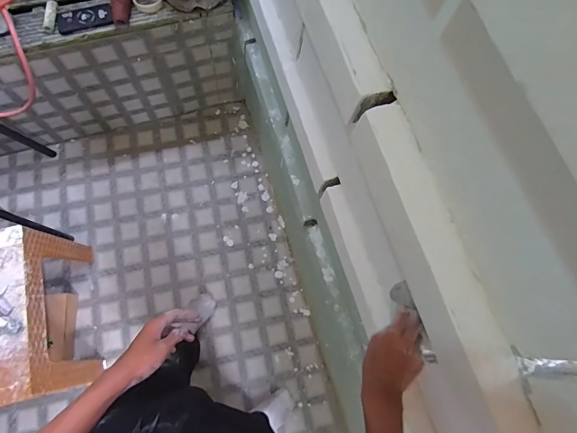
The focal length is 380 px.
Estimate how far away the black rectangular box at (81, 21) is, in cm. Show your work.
Endpoints: (56, 25), (111, 14)
Real span ≈ 17.4 cm
Apparent span = √((111 − 56)² + (25 − 14)²) = 56 px
Depth = focal length × real span ÷ apparent span = 380 × 17.4 ÷ 56 = 118.1 cm
